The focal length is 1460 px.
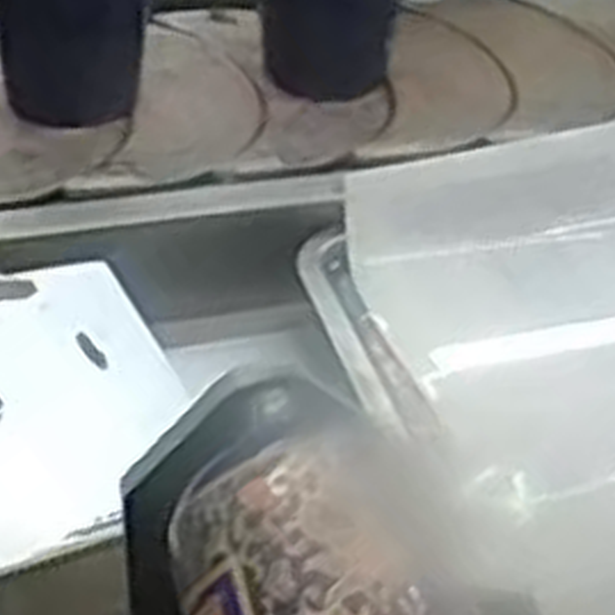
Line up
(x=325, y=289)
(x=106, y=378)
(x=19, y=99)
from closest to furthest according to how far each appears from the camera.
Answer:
(x=106, y=378), (x=325, y=289), (x=19, y=99)

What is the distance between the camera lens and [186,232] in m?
0.715

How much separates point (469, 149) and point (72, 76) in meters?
0.220

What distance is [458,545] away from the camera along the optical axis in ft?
1.850

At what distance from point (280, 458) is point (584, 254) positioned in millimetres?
355

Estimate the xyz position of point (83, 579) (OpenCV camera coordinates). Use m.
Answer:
(-0.081, 0.099, 0.548)

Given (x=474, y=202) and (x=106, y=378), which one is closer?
(x=106, y=378)

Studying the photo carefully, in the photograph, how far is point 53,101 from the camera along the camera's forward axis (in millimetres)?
802

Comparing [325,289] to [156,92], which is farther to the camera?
[156,92]

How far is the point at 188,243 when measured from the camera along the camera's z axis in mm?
715

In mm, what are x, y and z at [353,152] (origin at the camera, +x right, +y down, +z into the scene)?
(25, -85, 793)

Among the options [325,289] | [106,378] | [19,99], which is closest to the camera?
[106,378]

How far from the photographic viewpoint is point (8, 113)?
31.84 inches

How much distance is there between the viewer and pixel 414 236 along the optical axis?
2.429 ft

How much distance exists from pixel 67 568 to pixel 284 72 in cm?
38.0

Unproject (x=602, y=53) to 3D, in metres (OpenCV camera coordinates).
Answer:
(0.186, -0.160, 0.903)

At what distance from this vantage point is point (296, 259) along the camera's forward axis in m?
0.718

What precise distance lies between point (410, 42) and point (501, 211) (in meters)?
0.166

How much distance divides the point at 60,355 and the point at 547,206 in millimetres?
278

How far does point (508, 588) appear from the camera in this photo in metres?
0.549

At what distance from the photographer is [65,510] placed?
56.1 cm

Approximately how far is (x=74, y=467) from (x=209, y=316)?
153mm
